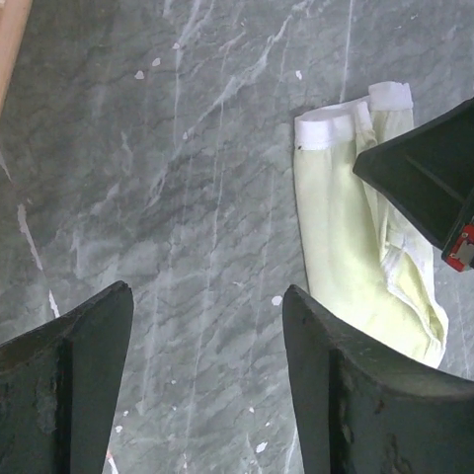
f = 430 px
Where does the cloth at pixel [367, 252] sit laterally compared with the fingertips in centimetres? right by 9.9 centimetres
Depth to the cloth at pixel [367, 252], please. Use centimetres. 27.7 centimetres
